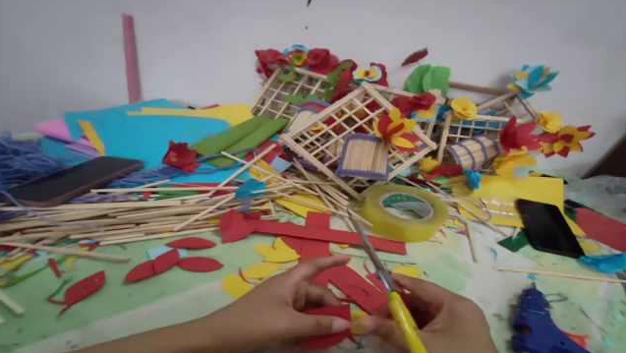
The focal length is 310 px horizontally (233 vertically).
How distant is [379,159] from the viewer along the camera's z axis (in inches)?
18.71

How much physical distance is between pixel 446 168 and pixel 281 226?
0.387 meters

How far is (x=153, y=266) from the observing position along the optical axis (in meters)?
0.337

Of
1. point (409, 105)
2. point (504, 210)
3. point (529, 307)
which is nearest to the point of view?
point (529, 307)

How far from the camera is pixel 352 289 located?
0.324 m

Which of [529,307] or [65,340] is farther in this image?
[529,307]

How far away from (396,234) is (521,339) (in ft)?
0.685

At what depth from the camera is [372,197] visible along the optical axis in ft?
1.492

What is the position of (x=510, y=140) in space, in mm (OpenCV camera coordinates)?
(367, -88, 558)

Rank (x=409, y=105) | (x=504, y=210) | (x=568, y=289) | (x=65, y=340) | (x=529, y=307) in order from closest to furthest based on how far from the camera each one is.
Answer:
1. (x=65, y=340)
2. (x=529, y=307)
3. (x=568, y=289)
4. (x=504, y=210)
5. (x=409, y=105)

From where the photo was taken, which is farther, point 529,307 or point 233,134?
point 233,134

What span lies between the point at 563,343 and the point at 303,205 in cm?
37.3

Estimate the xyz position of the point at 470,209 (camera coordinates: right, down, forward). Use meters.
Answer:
(0.277, 0.077, 0.518)

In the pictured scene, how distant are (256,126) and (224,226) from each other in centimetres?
32.5

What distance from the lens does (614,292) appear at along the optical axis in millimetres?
358

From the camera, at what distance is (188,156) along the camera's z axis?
488 mm

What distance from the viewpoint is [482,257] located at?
1.326ft

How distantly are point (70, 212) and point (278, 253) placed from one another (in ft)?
0.856

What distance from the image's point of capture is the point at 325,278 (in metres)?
0.338

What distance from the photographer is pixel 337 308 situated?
250 mm

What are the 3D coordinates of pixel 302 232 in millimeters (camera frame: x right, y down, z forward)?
(-13, 102, 413)

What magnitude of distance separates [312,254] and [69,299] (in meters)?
0.245
